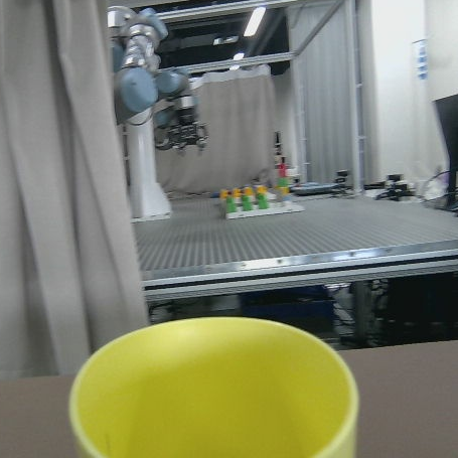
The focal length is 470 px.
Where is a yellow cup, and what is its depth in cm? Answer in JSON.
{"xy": [216, 387], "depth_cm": 15.6}
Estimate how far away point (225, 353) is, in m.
0.16
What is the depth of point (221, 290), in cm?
105.6
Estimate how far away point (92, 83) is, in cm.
98.8
